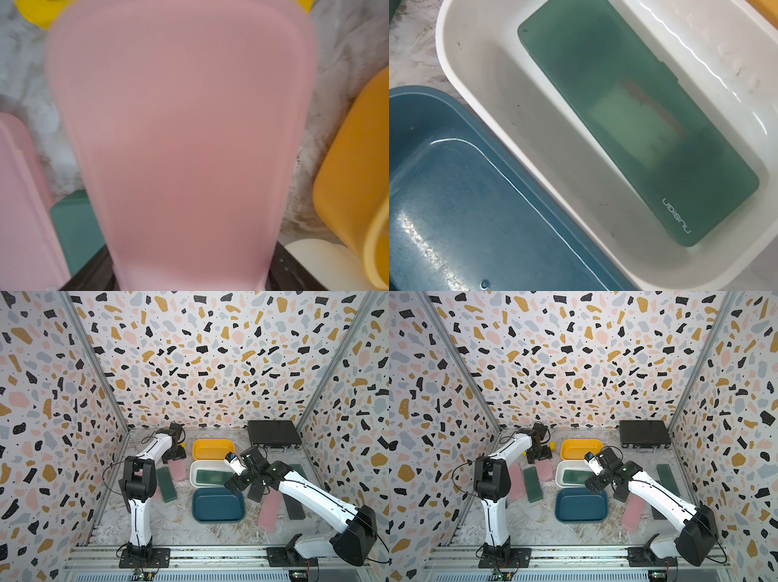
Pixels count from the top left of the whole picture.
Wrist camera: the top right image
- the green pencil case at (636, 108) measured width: 3 inches.
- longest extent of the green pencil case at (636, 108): 8 inches.
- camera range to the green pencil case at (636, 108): 10 inches.
